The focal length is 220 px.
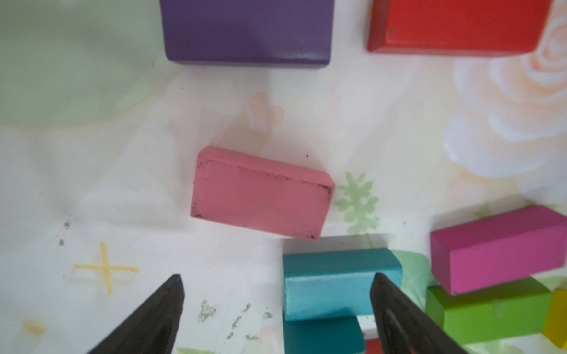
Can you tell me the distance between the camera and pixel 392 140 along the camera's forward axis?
0.342 ft

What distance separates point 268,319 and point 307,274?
50 mm

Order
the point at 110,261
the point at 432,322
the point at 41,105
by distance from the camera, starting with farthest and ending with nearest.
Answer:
the point at 110,261 → the point at 41,105 → the point at 432,322

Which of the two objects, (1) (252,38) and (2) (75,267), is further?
(2) (75,267)

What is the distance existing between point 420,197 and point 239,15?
116 mm

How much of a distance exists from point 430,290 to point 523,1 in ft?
0.453

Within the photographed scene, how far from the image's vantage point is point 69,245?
115 mm

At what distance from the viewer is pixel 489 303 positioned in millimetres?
128

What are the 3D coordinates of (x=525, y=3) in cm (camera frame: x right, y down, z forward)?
(8.9, -6.0, 7.8)

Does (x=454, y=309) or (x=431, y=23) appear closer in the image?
(x=431, y=23)

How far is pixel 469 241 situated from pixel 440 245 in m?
0.013

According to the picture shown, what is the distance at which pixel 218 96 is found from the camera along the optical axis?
95 millimetres

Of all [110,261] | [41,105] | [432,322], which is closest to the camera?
[432,322]

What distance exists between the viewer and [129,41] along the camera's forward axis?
0.086 m

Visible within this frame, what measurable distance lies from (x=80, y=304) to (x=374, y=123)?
0.613 ft

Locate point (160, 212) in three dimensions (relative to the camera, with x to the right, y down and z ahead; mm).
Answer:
(-63, 17, 112)

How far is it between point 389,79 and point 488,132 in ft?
0.187

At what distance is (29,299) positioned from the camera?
0.125m

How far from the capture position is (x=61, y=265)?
11.9cm

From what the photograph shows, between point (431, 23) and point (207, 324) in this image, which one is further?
point (207, 324)

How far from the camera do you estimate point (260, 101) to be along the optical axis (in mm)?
95

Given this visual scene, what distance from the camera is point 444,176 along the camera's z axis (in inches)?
4.46

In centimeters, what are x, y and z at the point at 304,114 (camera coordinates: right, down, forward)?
(0.9, -2.7, 9.8)
